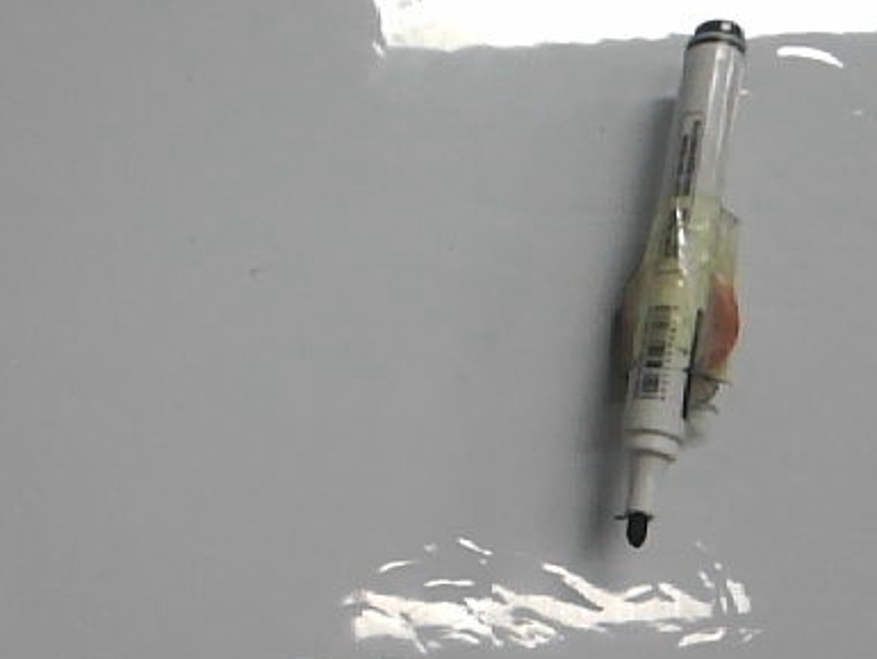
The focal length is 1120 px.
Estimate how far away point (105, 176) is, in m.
0.295
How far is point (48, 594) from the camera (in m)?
0.270
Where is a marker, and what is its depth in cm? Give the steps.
Pixel: (675, 281)
Edges: (628, 282), (738, 285)
Span in the image = √((738 − 628)² + (285 − 282)²) = 110 px
True span ≈ 2.9 cm
Distance = focal length × true span / span in the image = 1120 × 2.9 / 110 = 29.5 cm
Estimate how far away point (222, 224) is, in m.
0.295
